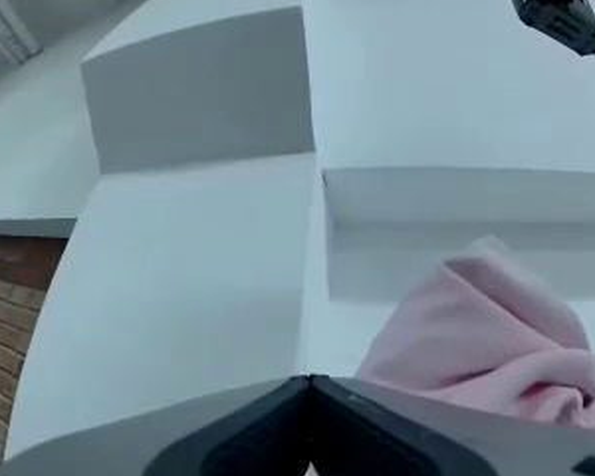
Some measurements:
The spot at pixel x=508, y=129 or the spot at pixel x=500, y=22: which one is nearer the camera?
Answer: the spot at pixel x=508, y=129
What's the spatial distance between the spot at pixel x=411, y=12 and the spot at pixel x=508, y=129? A rough figure will do.
Answer: ~18 inches
farther from camera: the spot at pixel x=411, y=12 than the spot at pixel x=488, y=147?
Answer: yes
From the camera's point of view, is the spot at pixel x=383, y=237 or the spot at pixel x=522, y=157 farther away?
Answer: the spot at pixel x=383, y=237
I'd like the distance from the camera to the spot at pixel x=169, y=223. A rough figure will do.
Answer: ~15 inches
